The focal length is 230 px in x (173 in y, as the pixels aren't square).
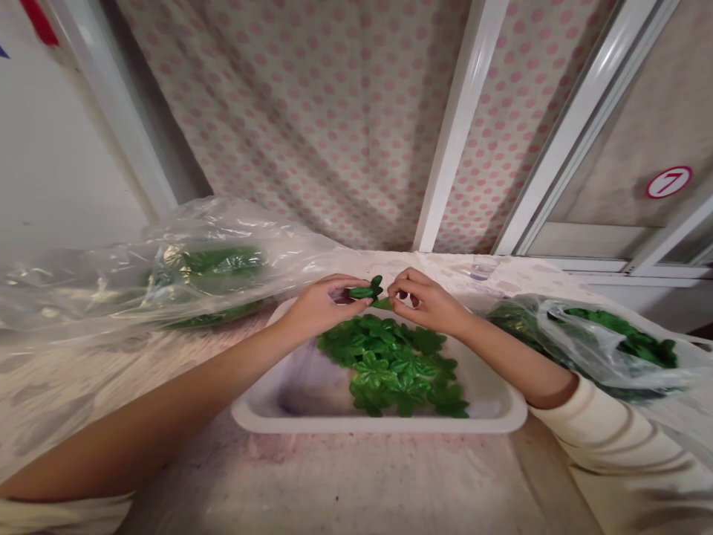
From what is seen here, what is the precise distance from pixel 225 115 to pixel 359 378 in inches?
33.24

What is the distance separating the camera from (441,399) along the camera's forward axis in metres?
0.277

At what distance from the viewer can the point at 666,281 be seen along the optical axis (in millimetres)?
859

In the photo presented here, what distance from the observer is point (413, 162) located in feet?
2.197

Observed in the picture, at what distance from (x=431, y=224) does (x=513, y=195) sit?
12.46 inches

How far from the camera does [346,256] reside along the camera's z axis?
1.307 feet

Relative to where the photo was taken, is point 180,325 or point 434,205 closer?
point 180,325

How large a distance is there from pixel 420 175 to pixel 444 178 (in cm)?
11.2

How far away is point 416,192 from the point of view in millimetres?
732

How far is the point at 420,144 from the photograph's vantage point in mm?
641

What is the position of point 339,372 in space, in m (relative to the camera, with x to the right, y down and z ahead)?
(-0.021, 0.184, 0.310)

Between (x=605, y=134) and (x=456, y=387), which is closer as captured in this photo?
(x=456, y=387)

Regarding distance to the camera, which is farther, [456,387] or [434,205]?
[434,205]

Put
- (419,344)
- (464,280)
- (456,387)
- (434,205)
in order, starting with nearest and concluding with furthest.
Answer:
(456,387) → (419,344) → (464,280) → (434,205)

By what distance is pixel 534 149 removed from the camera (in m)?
0.633

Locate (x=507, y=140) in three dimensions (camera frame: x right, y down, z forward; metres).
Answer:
(0.422, -0.467, 0.620)

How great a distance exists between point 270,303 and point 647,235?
4.132ft

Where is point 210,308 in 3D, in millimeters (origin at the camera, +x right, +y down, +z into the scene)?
(-172, 64, 288)

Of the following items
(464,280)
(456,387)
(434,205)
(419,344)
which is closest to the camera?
(456,387)

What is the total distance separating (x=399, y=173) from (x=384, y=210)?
0.150m

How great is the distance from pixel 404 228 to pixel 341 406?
70.0 centimetres

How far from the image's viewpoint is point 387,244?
903 mm

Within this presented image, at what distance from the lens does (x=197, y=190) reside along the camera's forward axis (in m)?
0.880
